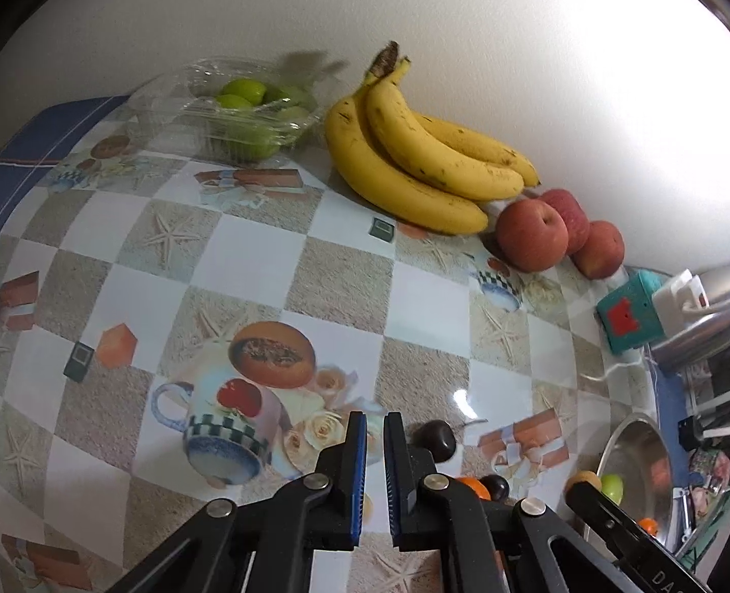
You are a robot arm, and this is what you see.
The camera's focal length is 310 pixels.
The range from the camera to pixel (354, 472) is 7.3 centimeters.
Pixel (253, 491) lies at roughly 13.7 centimeters from the camera.
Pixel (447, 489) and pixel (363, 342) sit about 13.8 centimeters from each other.
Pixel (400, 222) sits 26.4 centimeters from the camera.
